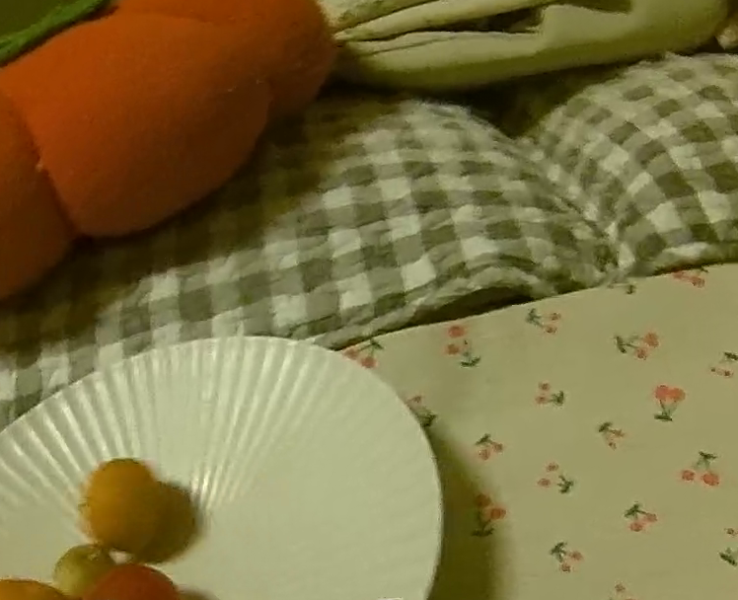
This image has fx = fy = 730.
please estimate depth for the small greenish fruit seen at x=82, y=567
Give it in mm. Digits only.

237

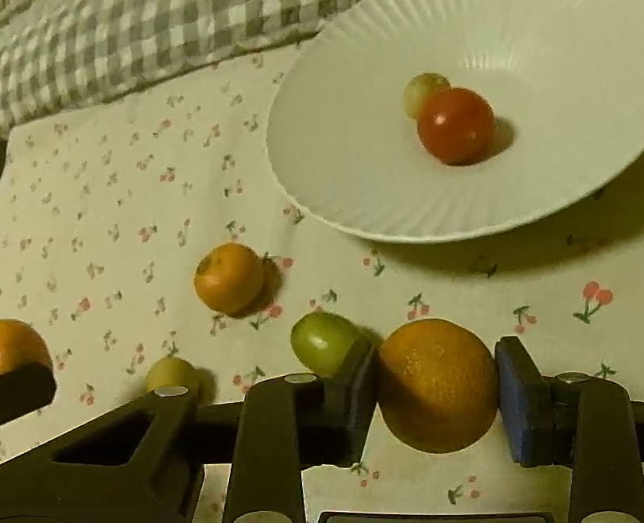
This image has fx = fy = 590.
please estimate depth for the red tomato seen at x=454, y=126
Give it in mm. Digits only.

265

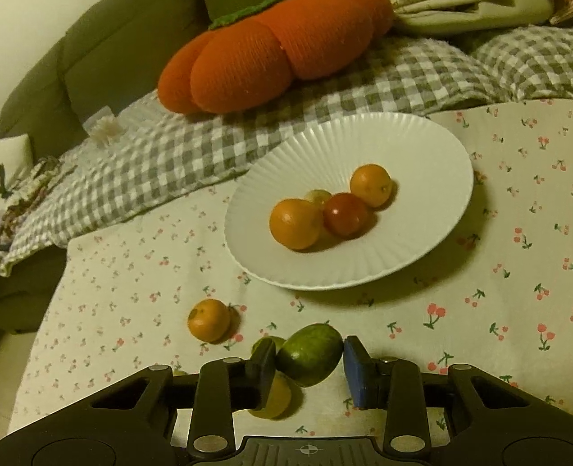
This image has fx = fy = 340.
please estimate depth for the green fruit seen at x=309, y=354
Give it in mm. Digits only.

125

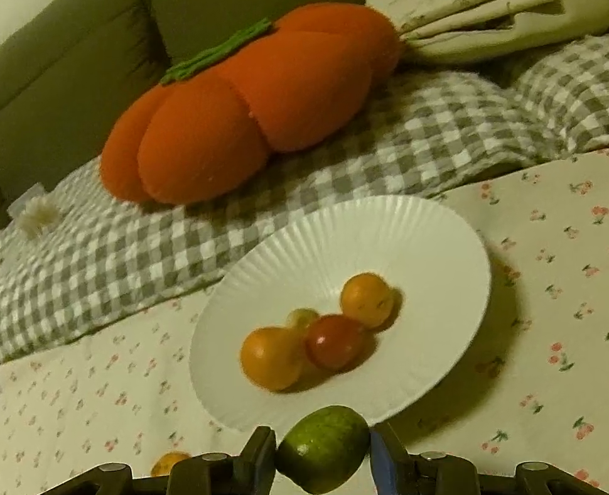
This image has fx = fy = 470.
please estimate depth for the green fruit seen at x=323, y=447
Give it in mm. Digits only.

121

